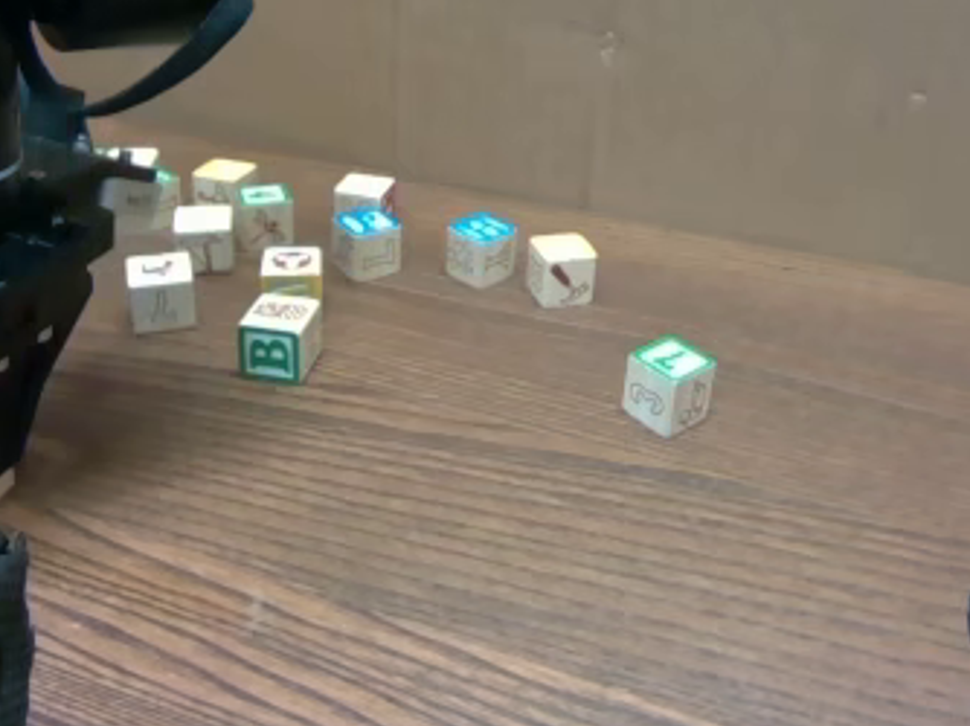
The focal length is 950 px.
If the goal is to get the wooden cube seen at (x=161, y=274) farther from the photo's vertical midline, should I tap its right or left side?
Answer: Right.
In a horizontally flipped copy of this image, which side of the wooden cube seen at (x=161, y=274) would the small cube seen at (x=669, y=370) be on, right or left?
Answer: Left.
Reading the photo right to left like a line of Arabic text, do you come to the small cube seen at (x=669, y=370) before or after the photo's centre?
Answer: Before.
